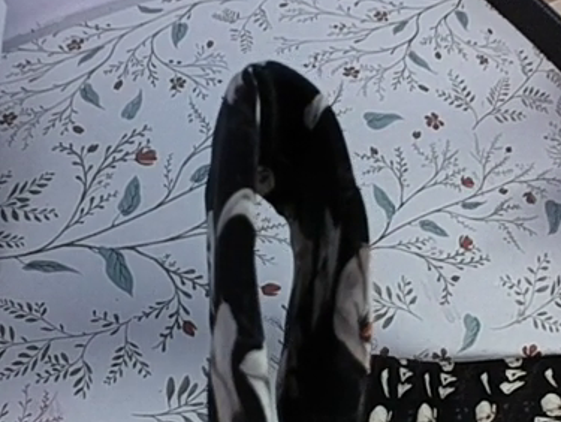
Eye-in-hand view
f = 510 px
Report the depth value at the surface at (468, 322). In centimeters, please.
About 31.9 centimeters

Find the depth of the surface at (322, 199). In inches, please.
About 3.3 inches

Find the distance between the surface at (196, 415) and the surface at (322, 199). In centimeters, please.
About 23.6 centimeters

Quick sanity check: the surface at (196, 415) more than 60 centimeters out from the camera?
No

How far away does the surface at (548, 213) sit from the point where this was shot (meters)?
About 0.368 meters

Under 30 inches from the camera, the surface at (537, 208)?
Yes

